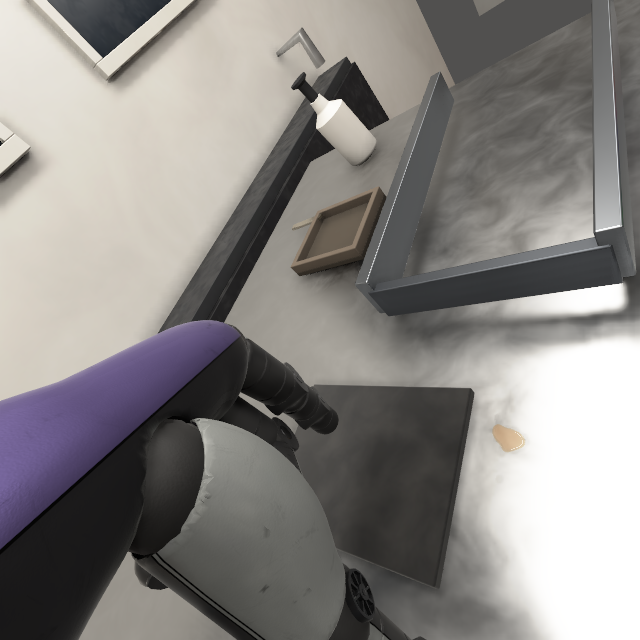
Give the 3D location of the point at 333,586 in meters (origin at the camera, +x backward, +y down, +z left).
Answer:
(-0.136, 0.090, -0.005)

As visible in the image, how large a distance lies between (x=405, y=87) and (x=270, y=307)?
1.711 metres

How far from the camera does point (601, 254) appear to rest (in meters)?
0.300

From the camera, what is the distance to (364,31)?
5.599ft

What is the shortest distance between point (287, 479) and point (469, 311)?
0.344m

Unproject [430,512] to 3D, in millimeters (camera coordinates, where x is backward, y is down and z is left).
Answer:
(-318, 153, -88)

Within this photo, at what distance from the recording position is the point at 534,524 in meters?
0.279

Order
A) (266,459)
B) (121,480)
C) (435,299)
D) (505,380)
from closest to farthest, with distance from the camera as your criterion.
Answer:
(121,480) → (266,459) → (505,380) → (435,299)

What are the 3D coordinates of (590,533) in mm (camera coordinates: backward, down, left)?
(-258, 137, -174)

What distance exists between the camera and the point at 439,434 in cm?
35.3

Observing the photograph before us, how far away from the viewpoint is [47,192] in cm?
77.3

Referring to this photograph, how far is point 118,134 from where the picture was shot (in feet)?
2.909

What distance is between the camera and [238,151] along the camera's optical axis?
1130 millimetres

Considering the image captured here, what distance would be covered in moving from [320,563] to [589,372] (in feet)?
0.926

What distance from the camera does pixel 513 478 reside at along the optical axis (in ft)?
1.000

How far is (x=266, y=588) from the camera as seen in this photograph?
12.0 centimetres

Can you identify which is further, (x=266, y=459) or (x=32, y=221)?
(x=32, y=221)

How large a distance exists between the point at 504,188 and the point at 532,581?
0.426 m

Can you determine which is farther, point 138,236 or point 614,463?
point 138,236

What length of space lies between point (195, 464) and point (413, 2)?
2669mm

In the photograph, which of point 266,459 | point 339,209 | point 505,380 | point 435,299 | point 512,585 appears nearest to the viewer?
point 266,459

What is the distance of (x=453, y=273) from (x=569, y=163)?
22.8cm
